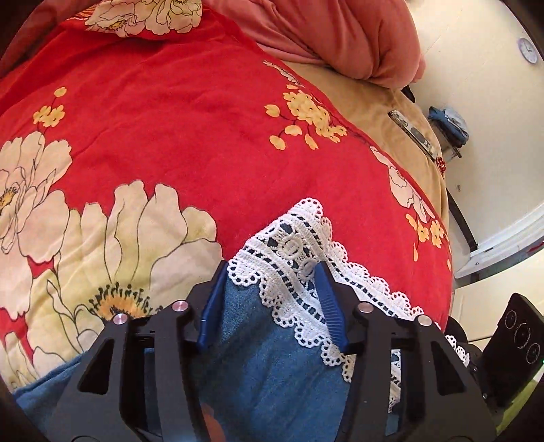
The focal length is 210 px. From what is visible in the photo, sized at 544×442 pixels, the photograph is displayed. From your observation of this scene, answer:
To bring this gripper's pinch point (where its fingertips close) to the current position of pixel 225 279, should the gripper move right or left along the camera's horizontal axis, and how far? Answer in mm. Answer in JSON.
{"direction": "left", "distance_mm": 22}

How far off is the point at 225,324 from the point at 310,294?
0.048 meters

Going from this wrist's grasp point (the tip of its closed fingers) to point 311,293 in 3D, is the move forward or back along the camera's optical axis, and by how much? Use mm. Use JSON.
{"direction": "back", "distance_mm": 23}

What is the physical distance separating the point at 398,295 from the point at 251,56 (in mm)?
321

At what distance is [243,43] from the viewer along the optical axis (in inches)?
9.28

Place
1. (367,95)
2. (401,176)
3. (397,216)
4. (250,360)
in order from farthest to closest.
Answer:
(367,95) → (401,176) → (397,216) → (250,360)

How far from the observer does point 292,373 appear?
0.277 feet

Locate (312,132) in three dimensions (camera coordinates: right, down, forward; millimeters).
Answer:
(42, -85, 196)

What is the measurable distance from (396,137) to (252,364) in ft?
1.355

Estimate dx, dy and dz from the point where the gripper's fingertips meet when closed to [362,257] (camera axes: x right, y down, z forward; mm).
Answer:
(68, -4, 13)

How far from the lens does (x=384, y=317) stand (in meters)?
0.070

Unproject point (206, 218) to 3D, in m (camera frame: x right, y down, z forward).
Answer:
(-0.039, 0.001, 0.122)

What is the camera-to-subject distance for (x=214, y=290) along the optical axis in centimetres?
8.9

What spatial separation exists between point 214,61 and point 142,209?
0.202 meters

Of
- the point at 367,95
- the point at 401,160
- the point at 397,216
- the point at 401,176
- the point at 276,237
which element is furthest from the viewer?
the point at 367,95

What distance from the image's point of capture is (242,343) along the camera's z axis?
85 mm

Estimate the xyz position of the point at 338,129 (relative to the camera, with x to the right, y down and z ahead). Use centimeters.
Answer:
(8.1, -10.6, 22.8)

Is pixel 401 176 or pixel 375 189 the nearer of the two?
pixel 375 189

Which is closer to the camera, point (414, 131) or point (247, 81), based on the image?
point (247, 81)

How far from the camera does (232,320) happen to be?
8.7 centimetres

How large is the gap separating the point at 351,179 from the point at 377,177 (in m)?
0.040

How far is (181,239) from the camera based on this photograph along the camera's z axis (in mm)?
111

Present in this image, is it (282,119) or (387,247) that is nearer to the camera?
(387,247)

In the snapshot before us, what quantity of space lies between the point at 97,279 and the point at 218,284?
2.79 inches

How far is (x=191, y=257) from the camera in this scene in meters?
0.109

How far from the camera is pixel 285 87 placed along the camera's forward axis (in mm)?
218

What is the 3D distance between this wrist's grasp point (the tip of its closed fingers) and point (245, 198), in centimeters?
5.0
